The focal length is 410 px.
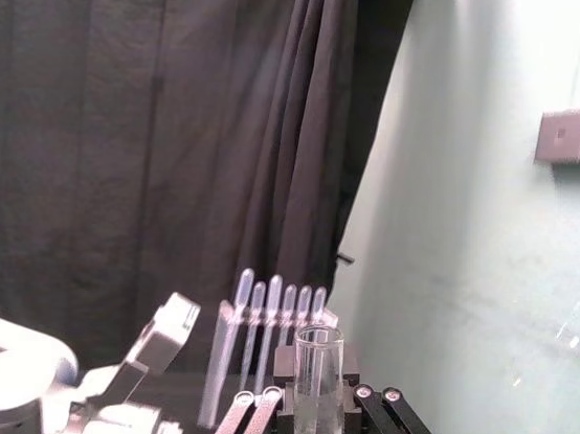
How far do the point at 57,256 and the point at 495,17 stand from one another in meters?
1.299

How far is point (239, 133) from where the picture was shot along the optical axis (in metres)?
1.200

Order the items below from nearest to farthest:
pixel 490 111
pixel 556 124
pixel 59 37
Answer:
pixel 556 124 < pixel 490 111 < pixel 59 37

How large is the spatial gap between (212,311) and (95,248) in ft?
1.257

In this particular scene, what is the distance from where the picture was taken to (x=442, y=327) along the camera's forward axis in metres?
1.050

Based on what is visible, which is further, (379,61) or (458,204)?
(379,61)

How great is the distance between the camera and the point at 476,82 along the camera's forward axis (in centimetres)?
97.9

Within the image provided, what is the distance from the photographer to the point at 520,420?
0.805 metres

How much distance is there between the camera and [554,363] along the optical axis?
74.1 centimetres

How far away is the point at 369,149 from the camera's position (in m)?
1.233

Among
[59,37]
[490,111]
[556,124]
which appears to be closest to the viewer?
[556,124]

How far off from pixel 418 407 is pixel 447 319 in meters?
0.281

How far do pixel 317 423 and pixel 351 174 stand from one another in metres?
1.126

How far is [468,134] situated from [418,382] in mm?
677

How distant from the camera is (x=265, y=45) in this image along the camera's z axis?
1.197 m

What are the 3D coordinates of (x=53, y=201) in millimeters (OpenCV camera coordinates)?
(-669, -45, 1159)

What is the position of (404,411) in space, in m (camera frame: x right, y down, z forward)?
(0.039, 0.067, 0.142)

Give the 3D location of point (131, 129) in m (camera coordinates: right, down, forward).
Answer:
(-0.452, -0.251, 1.170)

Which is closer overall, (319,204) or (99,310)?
(319,204)

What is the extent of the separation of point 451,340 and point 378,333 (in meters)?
0.371

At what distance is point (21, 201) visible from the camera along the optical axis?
1146 mm

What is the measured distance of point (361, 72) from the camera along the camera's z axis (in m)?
1.178

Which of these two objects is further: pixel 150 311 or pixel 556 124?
pixel 150 311
